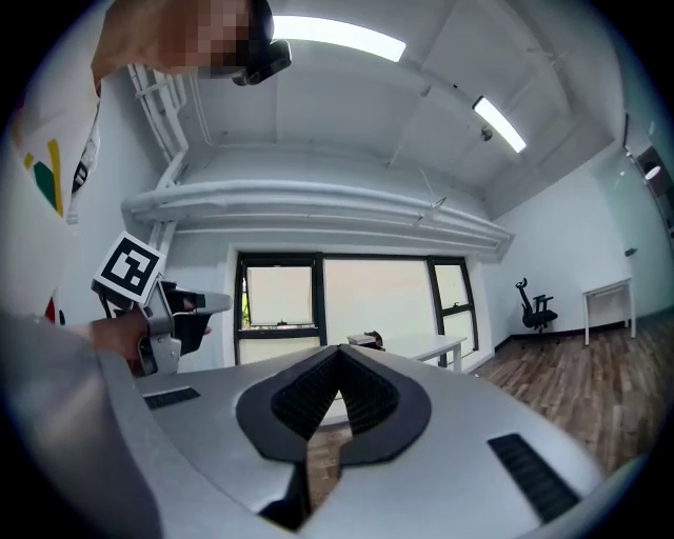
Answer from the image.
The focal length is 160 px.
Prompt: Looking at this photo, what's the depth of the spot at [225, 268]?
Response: The depth is 1.32m.

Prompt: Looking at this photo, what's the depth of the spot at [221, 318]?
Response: The depth is 1.19m.

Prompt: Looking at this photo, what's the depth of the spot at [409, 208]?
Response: The depth is 1.45m.

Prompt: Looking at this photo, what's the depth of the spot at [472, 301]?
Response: The depth is 2.26m.

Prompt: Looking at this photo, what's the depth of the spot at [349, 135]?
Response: The depth is 1.80m.

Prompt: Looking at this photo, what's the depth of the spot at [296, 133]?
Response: The depth is 1.69m.

